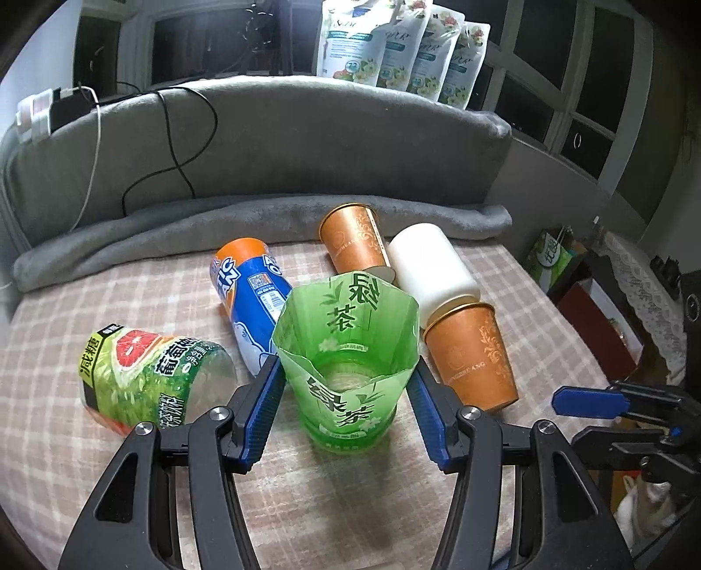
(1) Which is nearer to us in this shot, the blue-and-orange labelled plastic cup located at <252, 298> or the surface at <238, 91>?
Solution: The blue-and-orange labelled plastic cup located at <252, 298>
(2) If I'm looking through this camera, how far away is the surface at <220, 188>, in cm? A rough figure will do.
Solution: 29cm
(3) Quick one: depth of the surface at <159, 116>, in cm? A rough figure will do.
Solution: 20cm
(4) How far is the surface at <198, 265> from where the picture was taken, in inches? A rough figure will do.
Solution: 11in
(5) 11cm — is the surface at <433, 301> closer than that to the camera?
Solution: No
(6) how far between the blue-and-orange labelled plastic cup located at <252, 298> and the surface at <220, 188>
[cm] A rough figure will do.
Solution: 19cm
